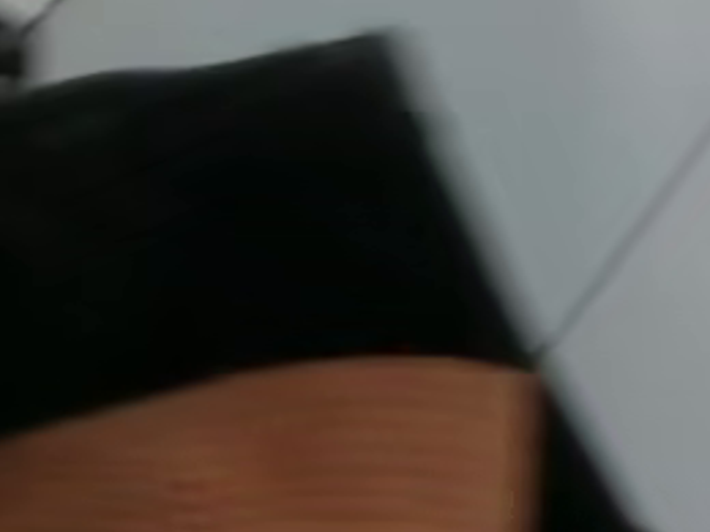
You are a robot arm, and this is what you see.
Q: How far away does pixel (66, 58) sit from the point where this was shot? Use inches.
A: roughly 37.4 inches
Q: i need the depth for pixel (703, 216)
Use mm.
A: roughly 753 millimetres
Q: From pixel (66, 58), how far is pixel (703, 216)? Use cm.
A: roughly 38.7 centimetres
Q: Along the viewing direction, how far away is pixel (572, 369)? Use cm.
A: roughly 72.2 centimetres
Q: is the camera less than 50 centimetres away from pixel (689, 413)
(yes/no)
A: no
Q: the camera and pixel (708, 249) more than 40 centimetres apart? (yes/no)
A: yes
